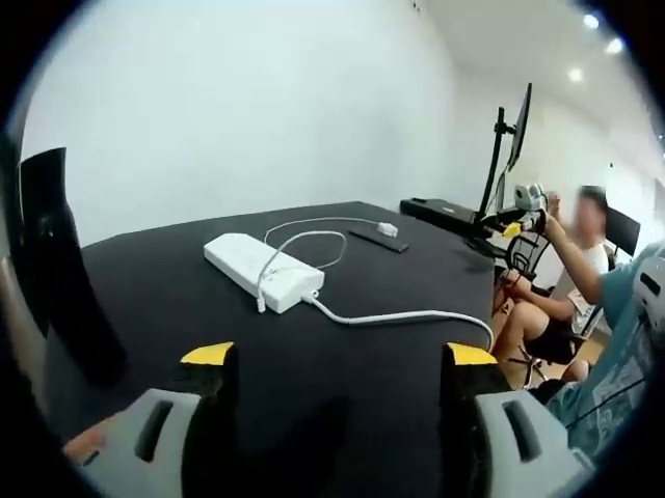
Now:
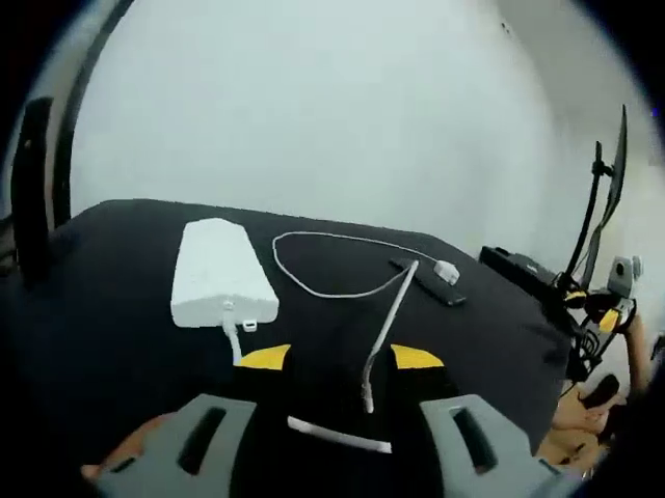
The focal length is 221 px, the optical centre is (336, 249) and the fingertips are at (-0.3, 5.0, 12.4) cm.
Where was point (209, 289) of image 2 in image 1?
[291, 280]
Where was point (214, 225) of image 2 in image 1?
[235, 238]
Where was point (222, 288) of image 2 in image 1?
[297, 276]
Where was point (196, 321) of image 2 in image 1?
[289, 304]
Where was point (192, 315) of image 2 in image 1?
[287, 301]
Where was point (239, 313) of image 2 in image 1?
[309, 288]
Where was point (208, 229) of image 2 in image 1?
[236, 243]
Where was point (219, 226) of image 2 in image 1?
[238, 238]
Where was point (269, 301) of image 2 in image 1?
[319, 274]
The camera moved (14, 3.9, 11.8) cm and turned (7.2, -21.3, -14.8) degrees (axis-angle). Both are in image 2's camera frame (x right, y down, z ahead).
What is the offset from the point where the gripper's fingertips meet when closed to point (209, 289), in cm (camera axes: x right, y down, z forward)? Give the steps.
Same point in image 1: (291, 280)
Lens distortion: too large to triangulate
Depth ≈ 16.7 cm
Right of the camera ≈ -11.1 cm
Down from the camera ≈ 3.5 cm
Offset = (right, down, depth) - fingertips = (-11.1, 3.5, 16.7) - (-0.3, 5.0, 12.4) = (-10.8, -1.5, 4.3) cm
Between the fingers? no
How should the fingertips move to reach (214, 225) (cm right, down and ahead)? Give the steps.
Same point in image 1: (235, 238)
Lens distortion: noticeable, but triangulation still works here
Without the rotation = (235, 238) rotated by (-7.2, 21.3, 14.8) degrees = (325, 252)
Parallax in x = 325 - 214 = 111 px
Pixels from centre = 325 - 336 = -11 px
Depth = (focal length × move right - pixels from centre × move ahead) / parallax = (221 × 14 - (-11) × 11.8) / 111 = (3094 - (-129.8)) / 111 = 3223.8 / 111 = 29.0 cm
Right of the camera ≈ -18.1 cm
Down from the camera ≈ -3.5 cm
Offset = (right, down, depth) - fingertips = (-18.1, -3.5, 29.0) - (-0.3, 5.0, 12.4) = (-17.8, -8.5, 16.6) cm
Between the fingers? no
